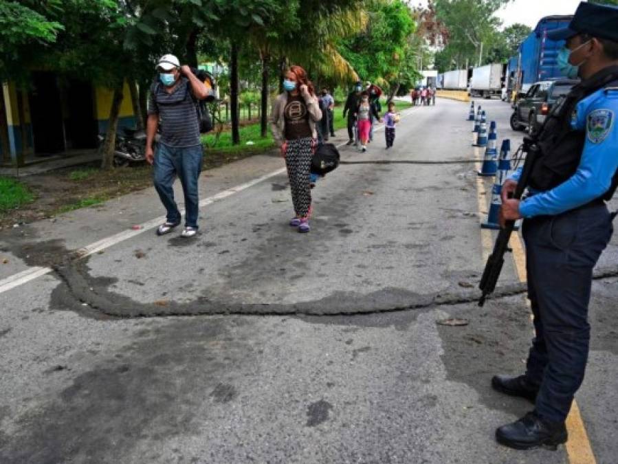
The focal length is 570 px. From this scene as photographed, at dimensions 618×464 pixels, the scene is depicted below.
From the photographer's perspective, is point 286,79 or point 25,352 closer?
point 25,352

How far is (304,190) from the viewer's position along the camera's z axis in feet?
21.4

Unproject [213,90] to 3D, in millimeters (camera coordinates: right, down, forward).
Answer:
(-1087, -1611, 6473)

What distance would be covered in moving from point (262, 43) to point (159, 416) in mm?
11331

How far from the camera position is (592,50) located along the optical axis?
2.40 m

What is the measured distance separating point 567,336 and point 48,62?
9.67 meters

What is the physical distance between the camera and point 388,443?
273 centimetres

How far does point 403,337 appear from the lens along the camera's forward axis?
3.84 meters

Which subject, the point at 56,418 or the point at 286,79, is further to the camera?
the point at 286,79

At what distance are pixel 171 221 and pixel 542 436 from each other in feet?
16.2

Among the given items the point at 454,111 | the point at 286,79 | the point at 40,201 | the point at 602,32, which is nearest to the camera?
the point at 602,32

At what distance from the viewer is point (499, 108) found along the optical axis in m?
37.2

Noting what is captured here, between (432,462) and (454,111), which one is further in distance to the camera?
(454,111)

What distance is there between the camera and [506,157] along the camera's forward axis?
269 inches

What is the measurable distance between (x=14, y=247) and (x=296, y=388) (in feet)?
14.1

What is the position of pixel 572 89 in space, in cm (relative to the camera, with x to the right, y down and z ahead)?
(115, -62, 249)

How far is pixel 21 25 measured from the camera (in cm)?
698

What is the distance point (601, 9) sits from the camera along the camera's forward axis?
2.34m

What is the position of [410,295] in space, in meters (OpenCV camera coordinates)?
(0.81, 0.51, 4.55)

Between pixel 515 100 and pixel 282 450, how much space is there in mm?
30657

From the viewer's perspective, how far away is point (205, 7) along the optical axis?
8555mm

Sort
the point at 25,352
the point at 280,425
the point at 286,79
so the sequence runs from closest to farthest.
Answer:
the point at 280,425 → the point at 25,352 → the point at 286,79

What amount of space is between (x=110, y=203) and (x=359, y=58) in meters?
17.4
